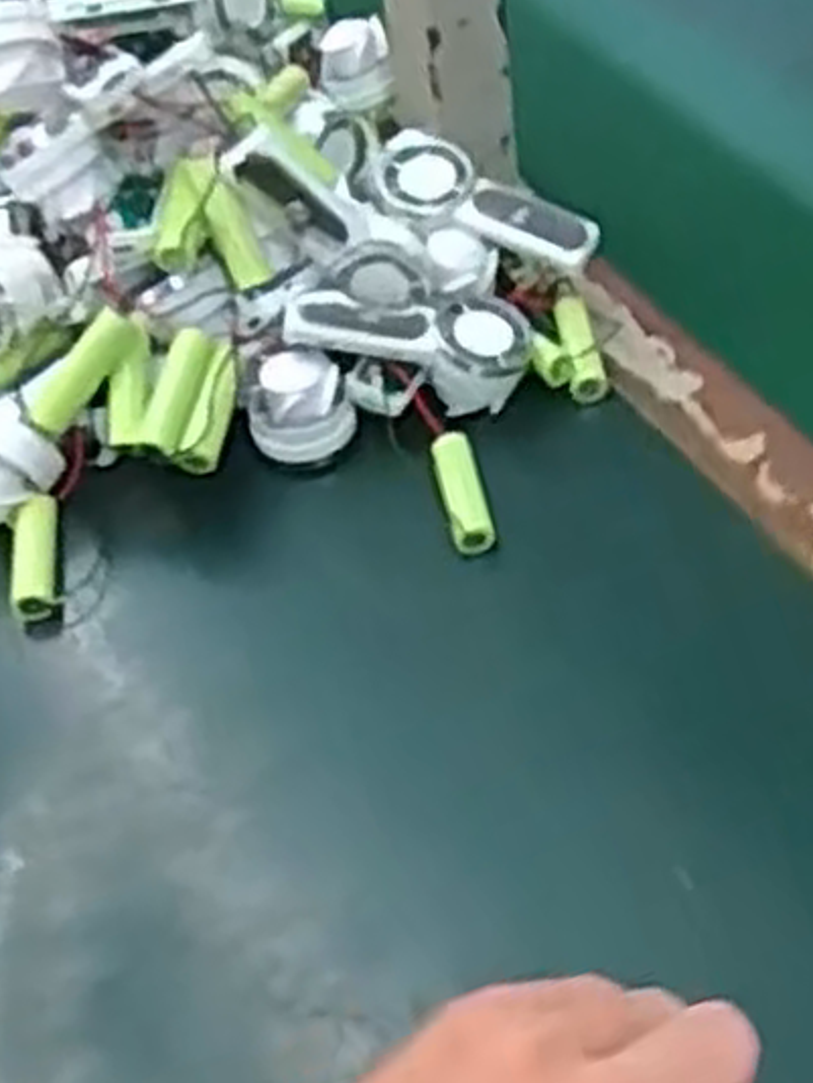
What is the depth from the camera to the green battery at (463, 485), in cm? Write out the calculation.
Edges: (445, 431), (480, 556)
True size across the line of sight ≈ 4.9 cm
Size in the image = √((480 − 445)² + (556 − 431)²) = 130 px
Focal length ≈ 1520 px
Depth = focal length × true size ÷ size in the image = 1520 × 4.9 ÷ 130 = 57.3 cm
